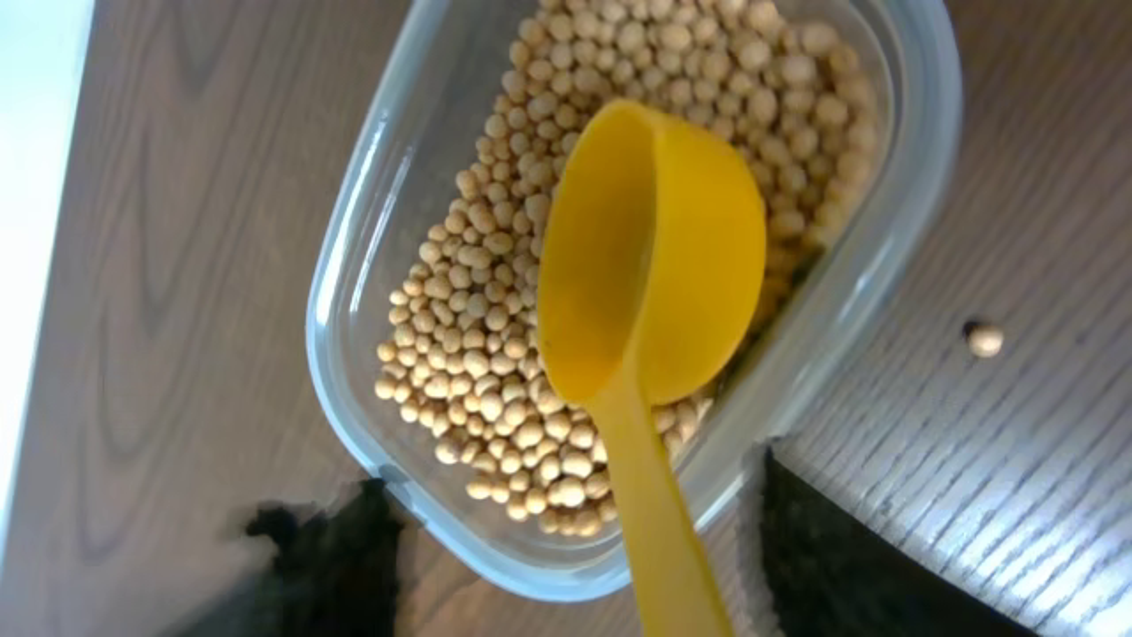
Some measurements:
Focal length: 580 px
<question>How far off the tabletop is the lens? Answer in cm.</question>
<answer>18.7 cm</answer>
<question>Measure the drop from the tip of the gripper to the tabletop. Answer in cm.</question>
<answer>10.6 cm</answer>
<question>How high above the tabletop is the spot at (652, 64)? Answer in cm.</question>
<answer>4.5 cm</answer>
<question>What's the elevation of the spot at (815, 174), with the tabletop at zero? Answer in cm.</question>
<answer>4.8 cm</answer>
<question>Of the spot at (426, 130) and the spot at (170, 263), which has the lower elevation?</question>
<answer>The spot at (170, 263)</answer>
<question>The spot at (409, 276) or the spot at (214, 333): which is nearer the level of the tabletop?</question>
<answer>The spot at (214, 333)</answer>
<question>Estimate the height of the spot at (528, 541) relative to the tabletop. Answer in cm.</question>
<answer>6.7 cm</answer>
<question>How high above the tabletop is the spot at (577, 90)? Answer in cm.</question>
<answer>4.4 cm</answer>
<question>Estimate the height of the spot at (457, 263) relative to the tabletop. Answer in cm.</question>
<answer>4.9 cm</answer>
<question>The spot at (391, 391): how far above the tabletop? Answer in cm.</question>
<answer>6.2 cm</answer>
